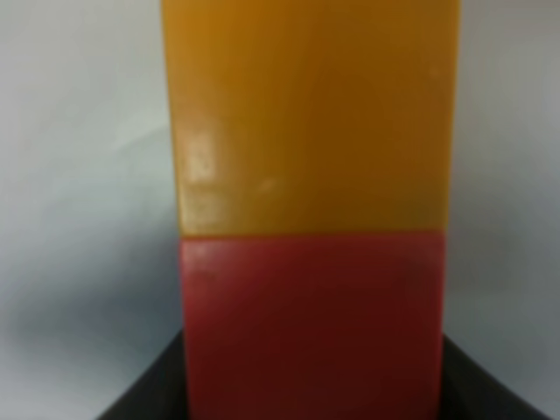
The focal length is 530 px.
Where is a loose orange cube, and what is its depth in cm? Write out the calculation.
Pixel: (311, 113)
Endpoints: (178, 210), (447, 210)
Apparent size = 447 - 178 = 269 px
Physical size ≈ 4.1 cm
Distance from the camera = focal length × physical size / apparent size = 530 × 4.1 / 269 = 8.1 cm
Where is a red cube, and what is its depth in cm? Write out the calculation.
Pixel: (313, 324)
Endpoints: (185, 325), (440, 325)
Apparent size = 440 - 185 = 255 px
Physical size ≈ 4.1 cm
Distance from the camera = focal length × physical size / apparent size = 530 × 4.1 / 255 = 8.5 cm
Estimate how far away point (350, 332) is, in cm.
8.6
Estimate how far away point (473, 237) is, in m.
0.116
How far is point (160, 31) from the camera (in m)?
0.105
